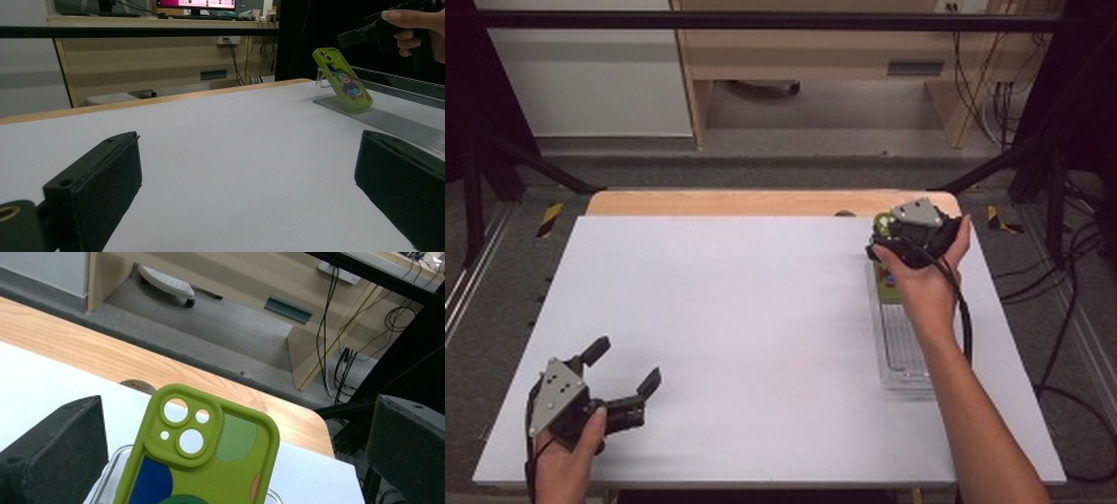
Not the pixel distance, the real one: how far is the surface at (x=227, y=423) from the cartoon-printed case at (x=197, y=482)? Measure in cm. Answer: 4 cm
How much more remote from the camera is the surface at (x=209, y=338) than the cartoon-printed case at (x=197, y=482)? Measure in cm. Answer: 151 cm
Work out how far the surface at (x=142, y=260) is from the camera's viewpoint. Measure in cm. Answer: 126 cm
How far is the surface at (x=392, y=362) from where the picture was taken? Measure in cm. Answer: 108 cm
Give me the depth of the surface at (x=248, y=335). Measure in cm. Answer: 186 cm
Distance of the surface at (x=226, y=267) relative to the surface at (x=248, y=335)? Measure in cm. Answer: 68 cm
From this vantage point, how far off is the surface at (x=227, y=423)? Measure in cm. Answer: 16 cm
The surface at (x=358, y=444) from the surface at (x=392, y=362), distance? Measure in cm. Answer: 41 cm
